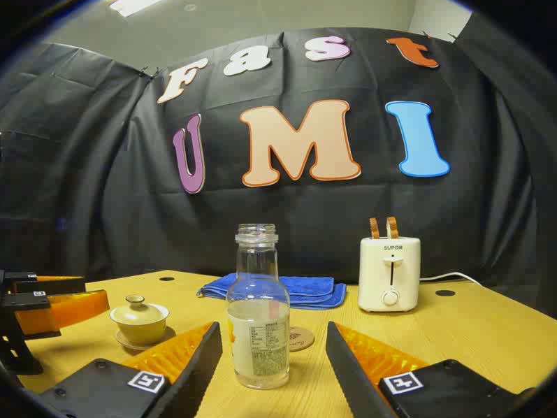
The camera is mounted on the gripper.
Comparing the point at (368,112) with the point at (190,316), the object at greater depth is the point at (368,112).
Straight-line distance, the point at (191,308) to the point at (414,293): four hundred sixty-three millimetres.
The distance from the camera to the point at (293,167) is six hundred eighty-six millimetres.
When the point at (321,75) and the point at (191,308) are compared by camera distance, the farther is the point at (321,75).
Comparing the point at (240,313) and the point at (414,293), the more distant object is the point at (414,293).
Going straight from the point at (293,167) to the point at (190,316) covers five hundred forty-seven millimetres.
